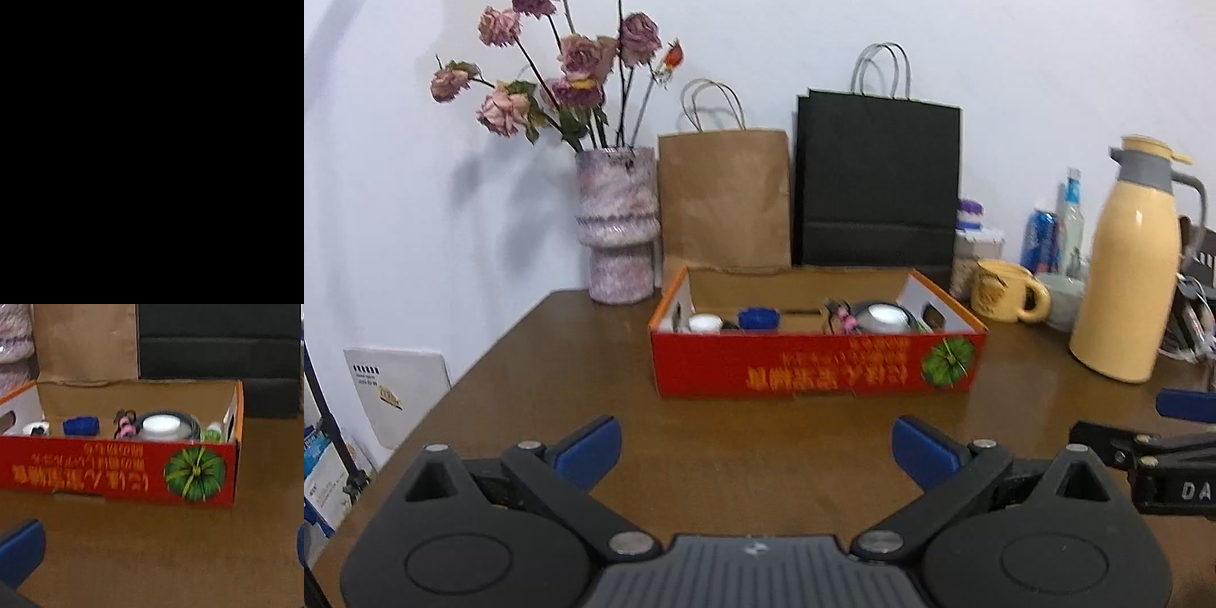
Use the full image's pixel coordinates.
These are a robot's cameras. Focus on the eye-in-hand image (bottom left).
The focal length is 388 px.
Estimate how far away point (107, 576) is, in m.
0.29
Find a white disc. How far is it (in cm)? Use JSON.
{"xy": [162, 425], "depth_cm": 43.6}
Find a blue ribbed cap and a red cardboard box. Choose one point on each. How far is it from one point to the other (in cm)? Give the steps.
Blue ribbed cap: pixel (81, 425), depth ≈ 54.7 cm
Red cardboard box: pixel (94, 473), depth ≈ 38.4 cm
Offset across the image ≈ 7.3 cm
Depth offset = 54.7 - 38.4 = 16.3 cm
Straight-line distance = √(offset across the image² + depth offset²) = √(7.3² + 16.3²) = 17.9 cm
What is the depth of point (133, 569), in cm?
29.5
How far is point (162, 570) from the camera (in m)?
0.29
